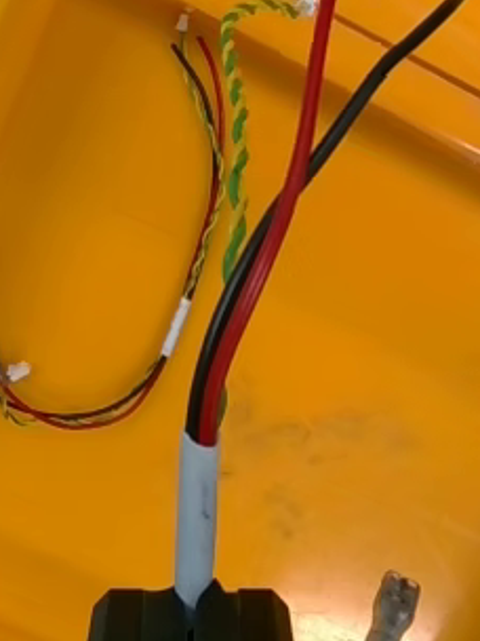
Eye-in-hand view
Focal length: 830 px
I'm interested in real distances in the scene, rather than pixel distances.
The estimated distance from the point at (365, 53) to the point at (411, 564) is 23.0 cm.
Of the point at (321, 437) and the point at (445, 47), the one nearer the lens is the point at (445, 47).
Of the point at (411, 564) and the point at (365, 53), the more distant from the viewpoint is the point at (411, 564).
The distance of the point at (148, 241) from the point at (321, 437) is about 10.7 cm.
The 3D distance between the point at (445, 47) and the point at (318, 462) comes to 18.3 cm.
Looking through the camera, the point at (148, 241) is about 31.3 cm away.
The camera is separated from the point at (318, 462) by 35.2 cm.
